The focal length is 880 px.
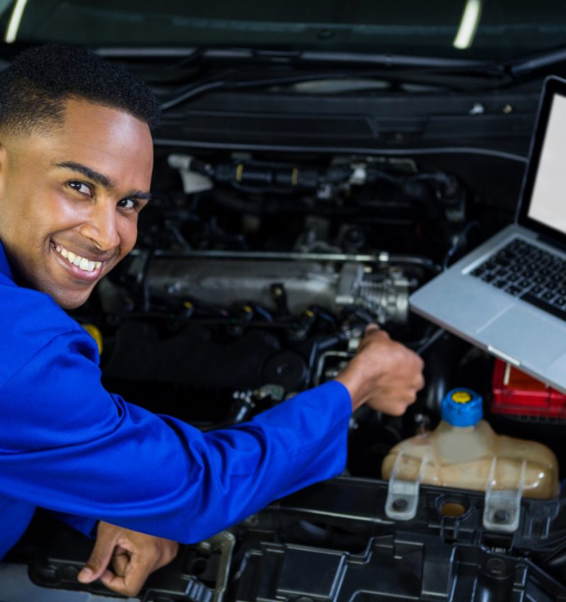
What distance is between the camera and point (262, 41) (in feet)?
6.45

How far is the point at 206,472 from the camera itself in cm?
136

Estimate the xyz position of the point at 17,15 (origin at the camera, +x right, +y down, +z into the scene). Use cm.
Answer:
(-63, -68, 208)

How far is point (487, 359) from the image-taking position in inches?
73.7

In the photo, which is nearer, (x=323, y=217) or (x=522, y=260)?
(x=522, y=260)

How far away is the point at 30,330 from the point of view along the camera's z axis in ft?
4.01

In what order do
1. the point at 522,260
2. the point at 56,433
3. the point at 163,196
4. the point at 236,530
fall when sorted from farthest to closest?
the point at 163,196 > the point at 522,260 > the point at 236,530 > the point at 56,433

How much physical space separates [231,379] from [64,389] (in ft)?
1.87

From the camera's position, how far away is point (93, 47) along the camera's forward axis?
199 cm

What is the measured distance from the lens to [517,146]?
1847 millimetres

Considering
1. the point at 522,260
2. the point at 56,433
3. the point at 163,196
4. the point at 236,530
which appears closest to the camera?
the point at 56,433

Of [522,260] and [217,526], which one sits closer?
[217,526]

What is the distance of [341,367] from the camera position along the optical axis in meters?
1.76

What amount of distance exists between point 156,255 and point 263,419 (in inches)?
26.1

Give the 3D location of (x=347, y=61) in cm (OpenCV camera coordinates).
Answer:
(14, -51, 188)

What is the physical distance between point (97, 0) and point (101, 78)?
89cm

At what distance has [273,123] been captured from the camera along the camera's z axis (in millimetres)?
1908

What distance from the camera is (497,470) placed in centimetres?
155

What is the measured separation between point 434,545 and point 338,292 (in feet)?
2.05

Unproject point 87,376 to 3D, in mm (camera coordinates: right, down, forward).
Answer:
(-281, 108, 1260)

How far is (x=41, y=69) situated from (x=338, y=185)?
2.85 ft

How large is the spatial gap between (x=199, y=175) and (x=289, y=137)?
0.91 feet

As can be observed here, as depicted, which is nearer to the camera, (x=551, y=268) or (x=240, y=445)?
(x=240, y=445)
